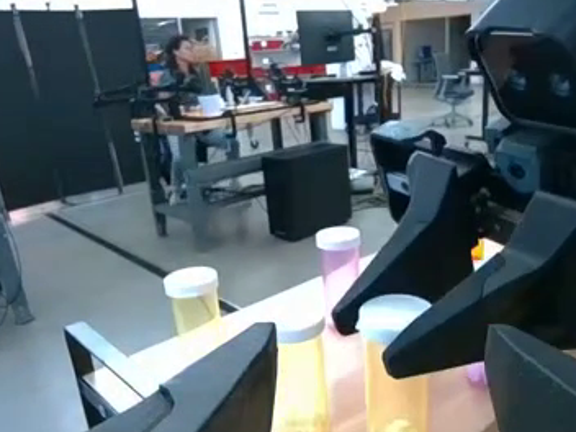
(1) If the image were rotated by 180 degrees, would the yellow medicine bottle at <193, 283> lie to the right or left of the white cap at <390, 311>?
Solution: right
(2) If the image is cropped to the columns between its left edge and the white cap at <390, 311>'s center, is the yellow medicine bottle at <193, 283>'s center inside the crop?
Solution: yes
